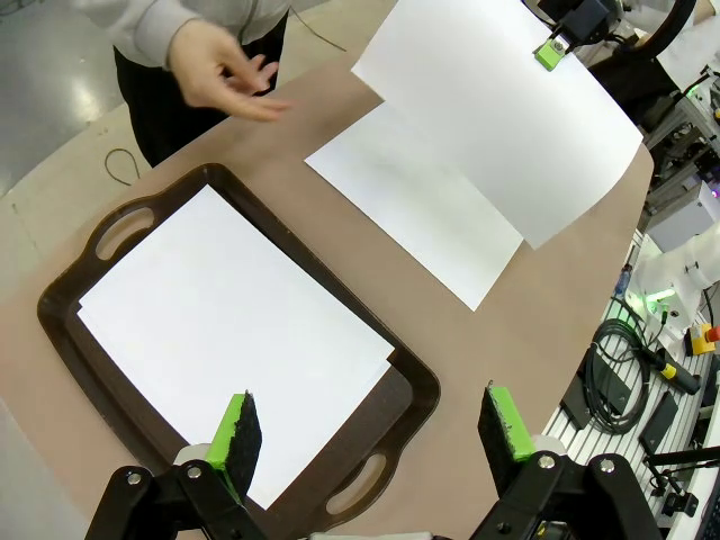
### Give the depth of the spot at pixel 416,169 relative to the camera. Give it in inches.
22.1 inches

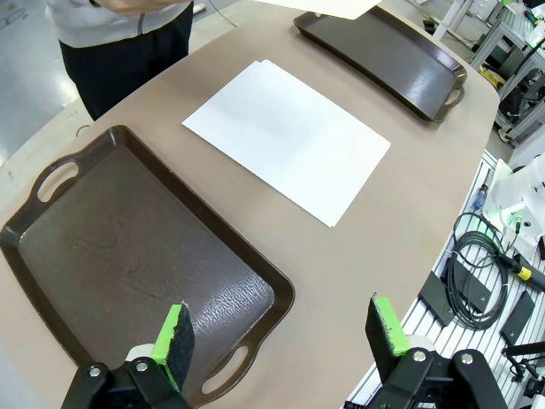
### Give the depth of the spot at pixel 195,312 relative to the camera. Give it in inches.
15.7 inches

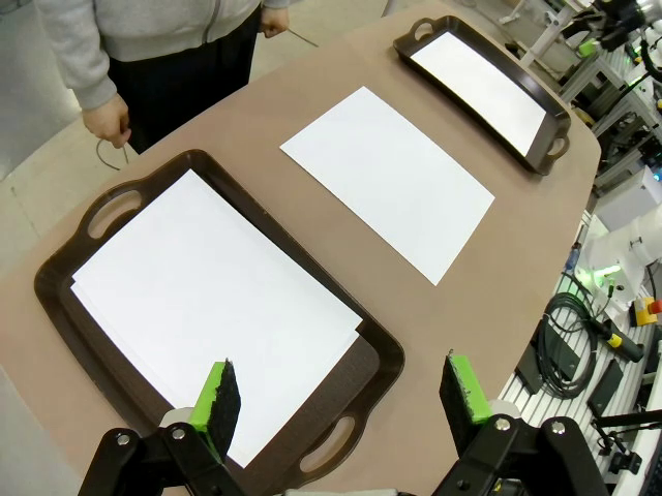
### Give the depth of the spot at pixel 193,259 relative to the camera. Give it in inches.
17.0 inches

